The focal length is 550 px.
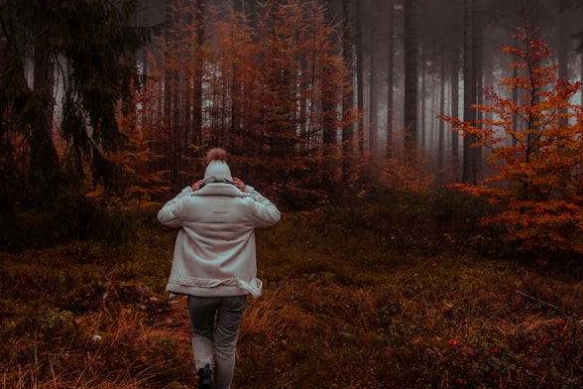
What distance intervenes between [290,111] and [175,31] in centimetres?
438

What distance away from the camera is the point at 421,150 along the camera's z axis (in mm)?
20961

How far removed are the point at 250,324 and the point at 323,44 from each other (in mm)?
9040

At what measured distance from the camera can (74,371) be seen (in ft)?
14.8

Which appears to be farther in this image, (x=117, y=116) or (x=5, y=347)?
(x=117, y=116)

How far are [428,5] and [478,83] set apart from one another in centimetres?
823

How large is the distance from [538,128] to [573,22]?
2606 cm

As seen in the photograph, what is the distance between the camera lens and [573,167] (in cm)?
942

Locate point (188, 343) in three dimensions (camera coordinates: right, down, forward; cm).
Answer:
(-109, 159, 570)

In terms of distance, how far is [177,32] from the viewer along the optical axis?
14993mm

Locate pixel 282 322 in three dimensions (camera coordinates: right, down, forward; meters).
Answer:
(-0.12, 1.51, 6.39)

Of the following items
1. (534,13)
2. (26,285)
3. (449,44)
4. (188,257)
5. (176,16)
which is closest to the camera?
(188,257)

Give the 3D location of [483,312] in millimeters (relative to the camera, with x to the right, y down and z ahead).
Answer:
(2328, 1441, 6665)

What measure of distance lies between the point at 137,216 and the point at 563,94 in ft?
26.6

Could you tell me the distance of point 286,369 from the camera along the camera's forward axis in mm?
5308

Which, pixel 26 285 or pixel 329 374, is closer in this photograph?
pixel 329 374

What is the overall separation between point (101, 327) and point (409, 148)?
15.0 m

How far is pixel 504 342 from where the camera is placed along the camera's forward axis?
524 cm

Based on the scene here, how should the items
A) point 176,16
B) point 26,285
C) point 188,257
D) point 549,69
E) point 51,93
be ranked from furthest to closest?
point 176,16 → point 549,69 → point 51,93 → point 26,285 → point 188,257

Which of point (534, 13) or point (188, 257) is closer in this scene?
point (188, 257)

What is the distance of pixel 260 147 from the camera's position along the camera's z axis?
1348cm

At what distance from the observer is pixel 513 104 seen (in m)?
9.70

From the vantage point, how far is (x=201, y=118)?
1422 centimetres
